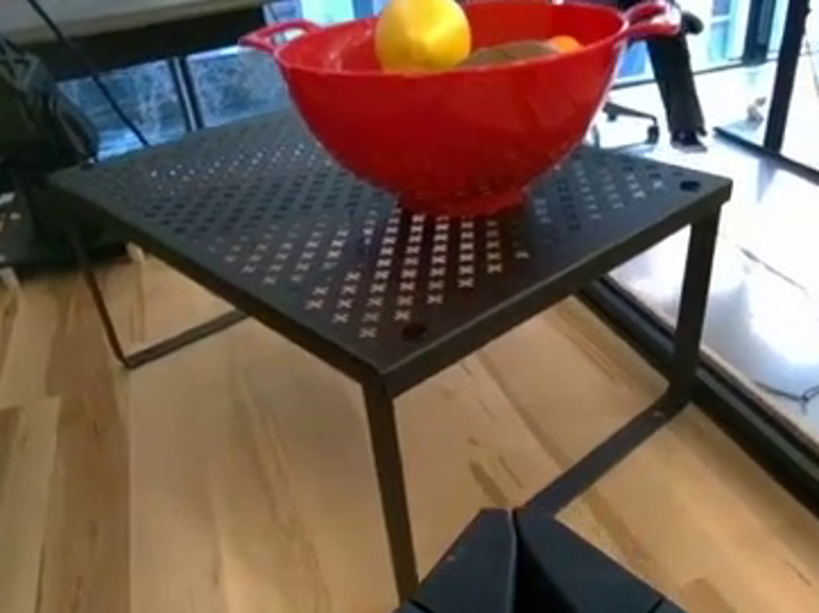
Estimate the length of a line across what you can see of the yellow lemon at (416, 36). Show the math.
Physical span ≈ 4.1 cm
Endpoints: (376, 36), (469, 36)
Span in the image = 469 - 376 = 93 px
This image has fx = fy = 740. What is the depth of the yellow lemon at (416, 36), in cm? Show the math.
Distance = focal length · physical span / span in the image = 740 · 4.1 / 93 = 32.6 cm
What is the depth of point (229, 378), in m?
0.490
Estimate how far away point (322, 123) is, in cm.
29.4
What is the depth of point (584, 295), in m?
0.534
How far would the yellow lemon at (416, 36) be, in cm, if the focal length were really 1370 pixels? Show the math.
Distance = focal length · physical span / span in the image = 1370 · 4.1 / 93 = 60.4 cm
